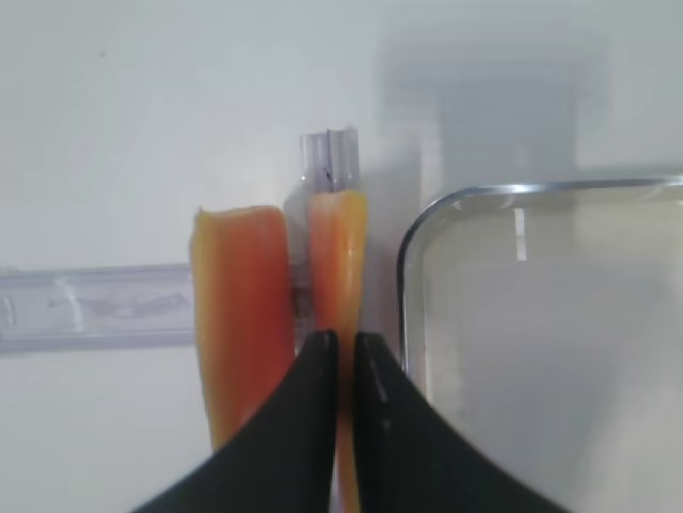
What's the distance from my viewpoint to the surface at 469,71? (in metres) Leave out the unit.
Answer:
0.199
distance camera the surface at 492,375
(in metres) Leave out the unit.
Answer:
0.220
i need the depth for the surface at 531,439
(in metres) Leave out the unit.
Answer:
0.223
